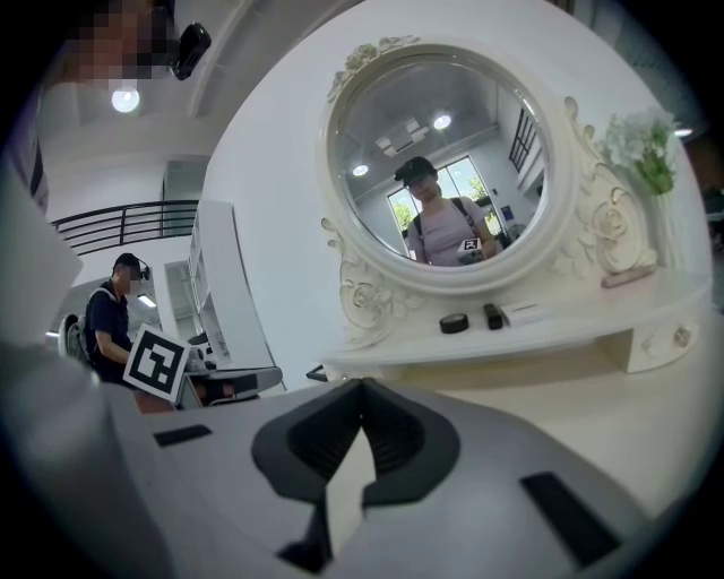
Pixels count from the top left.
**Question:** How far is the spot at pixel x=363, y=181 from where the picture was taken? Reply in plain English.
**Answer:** The spot at pixel x=363, y=181 lies at roughly 36.9 centimetres from the camera.

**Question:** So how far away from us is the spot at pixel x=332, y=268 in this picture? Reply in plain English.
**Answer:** From the lens, the spot at pixel x=332, y=268 is about 51.0 centimetres away.

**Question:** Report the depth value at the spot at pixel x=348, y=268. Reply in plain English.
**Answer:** The estimated depth of the spot at pixel x=348, y=268 from the camera is 41.9 centimetres.

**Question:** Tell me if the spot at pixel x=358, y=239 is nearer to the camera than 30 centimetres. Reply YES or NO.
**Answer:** NO.

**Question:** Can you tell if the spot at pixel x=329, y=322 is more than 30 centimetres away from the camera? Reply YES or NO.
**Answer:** YES.

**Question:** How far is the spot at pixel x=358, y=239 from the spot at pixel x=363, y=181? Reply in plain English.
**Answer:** The distance separating the spot at pixel x=358, y=239 and the spot at pixel x=363, y=181 is roughly 14.7 centimetres.

